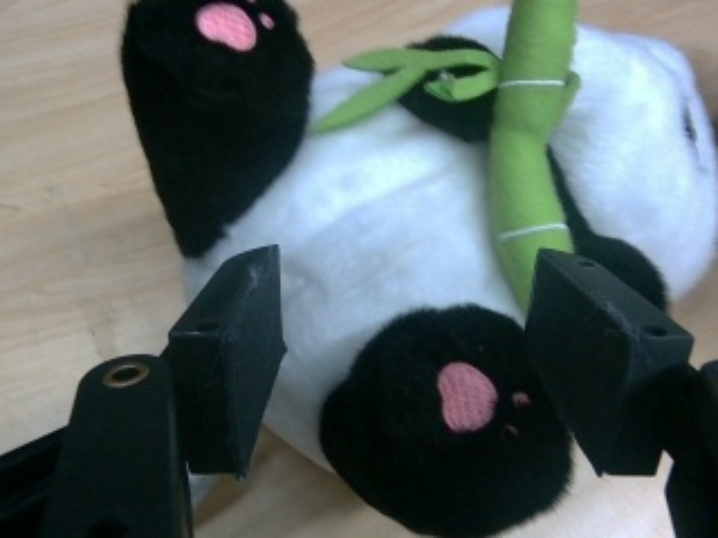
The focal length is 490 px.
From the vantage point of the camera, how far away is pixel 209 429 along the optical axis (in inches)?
2.88

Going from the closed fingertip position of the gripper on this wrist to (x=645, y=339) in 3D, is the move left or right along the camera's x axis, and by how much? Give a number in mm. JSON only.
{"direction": "right", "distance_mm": 29}

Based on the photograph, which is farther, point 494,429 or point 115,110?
point 115,110

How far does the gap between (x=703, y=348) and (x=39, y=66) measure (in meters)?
0.391

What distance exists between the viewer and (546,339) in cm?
9.4

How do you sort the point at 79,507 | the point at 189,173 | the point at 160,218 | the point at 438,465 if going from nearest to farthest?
the point at 79,507, the point at 438,465, the point at 189,173, the point at 160,218

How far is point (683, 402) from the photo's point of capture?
0.068 meters

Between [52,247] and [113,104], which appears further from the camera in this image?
[113,104]

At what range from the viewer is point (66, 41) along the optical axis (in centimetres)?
29.8

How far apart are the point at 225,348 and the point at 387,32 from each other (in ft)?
1.046

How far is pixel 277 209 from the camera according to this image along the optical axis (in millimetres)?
137

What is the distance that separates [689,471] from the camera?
0.065m

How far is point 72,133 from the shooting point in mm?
260

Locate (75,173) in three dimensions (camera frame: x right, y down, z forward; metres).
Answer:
(-0.145, -0.049, 0.246)

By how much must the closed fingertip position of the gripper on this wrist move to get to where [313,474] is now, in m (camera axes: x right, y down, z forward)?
(-0.028, 0.072, 0.073)

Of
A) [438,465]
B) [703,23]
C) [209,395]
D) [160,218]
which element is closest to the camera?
[209,395]

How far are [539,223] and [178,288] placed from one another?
0.522ft

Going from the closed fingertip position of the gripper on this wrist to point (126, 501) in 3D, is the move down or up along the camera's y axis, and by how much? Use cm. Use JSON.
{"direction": "down", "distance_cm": 1.7}

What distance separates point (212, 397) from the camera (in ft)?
0.234

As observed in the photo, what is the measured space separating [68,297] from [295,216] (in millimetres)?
136

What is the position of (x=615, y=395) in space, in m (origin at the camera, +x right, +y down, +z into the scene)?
(0.038, 0.019, 0.072)

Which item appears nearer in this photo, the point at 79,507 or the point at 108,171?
the point at 79,507

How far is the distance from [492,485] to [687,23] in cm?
43.0

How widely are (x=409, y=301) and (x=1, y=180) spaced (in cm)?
22.8

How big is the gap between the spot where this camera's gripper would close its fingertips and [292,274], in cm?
3.5

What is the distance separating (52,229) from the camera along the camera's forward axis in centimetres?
22.8

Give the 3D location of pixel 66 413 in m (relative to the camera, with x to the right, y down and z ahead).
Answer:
(-0.113, 0.056, 0.186)
